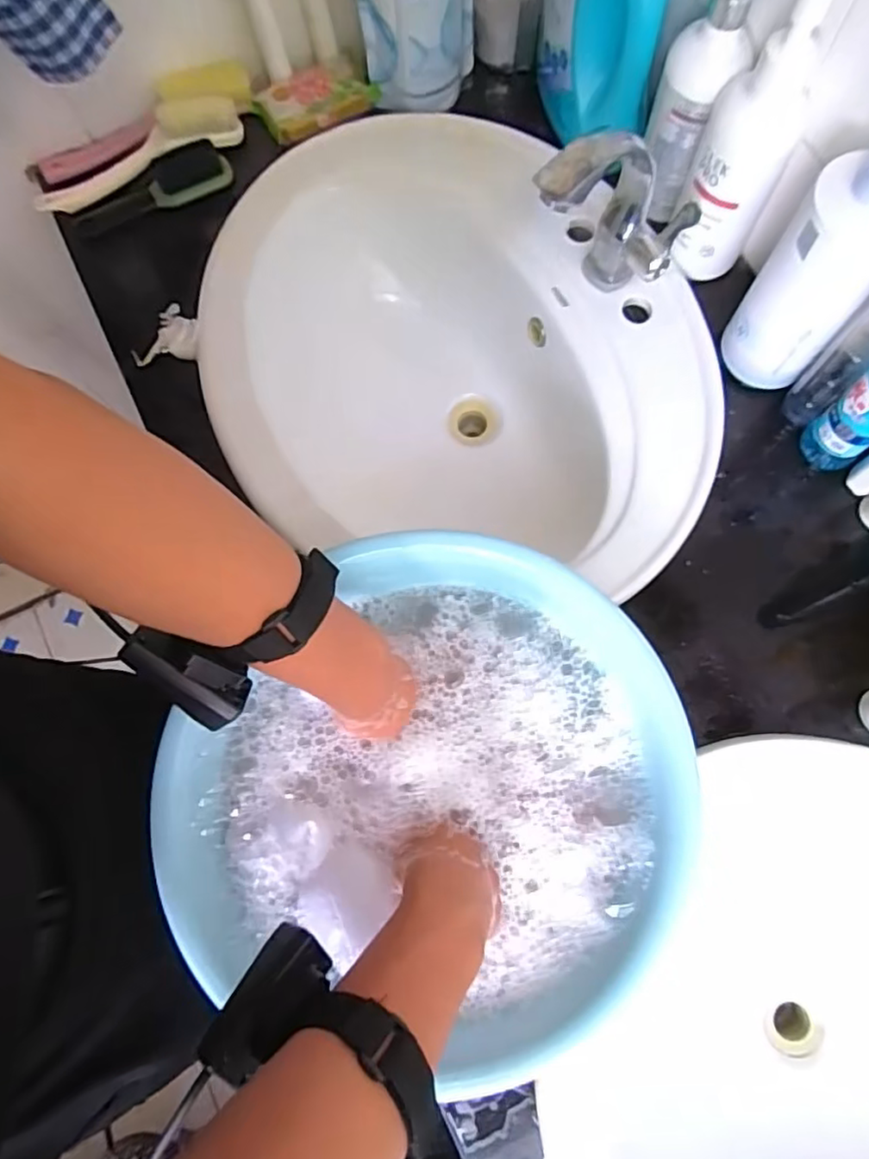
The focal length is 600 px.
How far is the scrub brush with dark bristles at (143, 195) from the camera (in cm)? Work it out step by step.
Endpoints: (63, 227), (232, 161)
Real span ≈ 18.6 cm
Span in pixels = √((232 − 63)² + (227 − 161)²) = 181 px
Depth = focal length × real span / span in pixels = 600 × 18.6 / 181 = 61.7 cm
